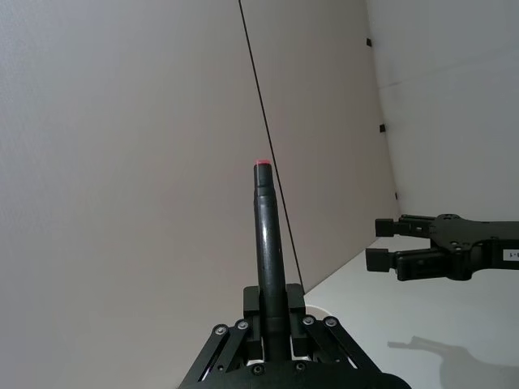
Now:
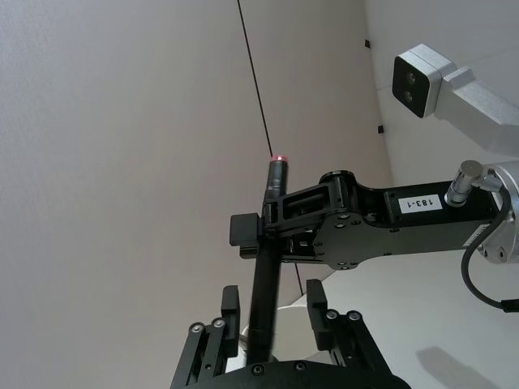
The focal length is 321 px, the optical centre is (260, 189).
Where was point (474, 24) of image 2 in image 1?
[477, 23]
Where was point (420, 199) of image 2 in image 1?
moved
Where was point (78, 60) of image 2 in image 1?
[79, 59]
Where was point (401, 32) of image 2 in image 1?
[402, 30]
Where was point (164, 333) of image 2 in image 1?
[164, 332]
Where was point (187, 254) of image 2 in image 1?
[188, 253]
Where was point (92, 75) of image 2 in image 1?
[93, 74]
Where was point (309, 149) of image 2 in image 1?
[310, 148]
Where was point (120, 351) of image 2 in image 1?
[121, 349]
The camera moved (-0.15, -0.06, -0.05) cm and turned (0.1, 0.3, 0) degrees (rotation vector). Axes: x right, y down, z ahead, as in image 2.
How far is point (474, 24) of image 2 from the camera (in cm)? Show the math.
Match in image 1: (477, 23)
Lens distortion: small
Corrected for the turn = (477, 23) rotated by (-0.1, -0.3, 0) degrees = (474, 24)
Shift in x = 474 - 474 = 0 px, too small to triangulate
Depth by eye ≈ 59.0 cm
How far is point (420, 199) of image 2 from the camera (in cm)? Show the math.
Match in image 1: it moved, so can't triangulate
Depth by eye ≈ 17.3 cm
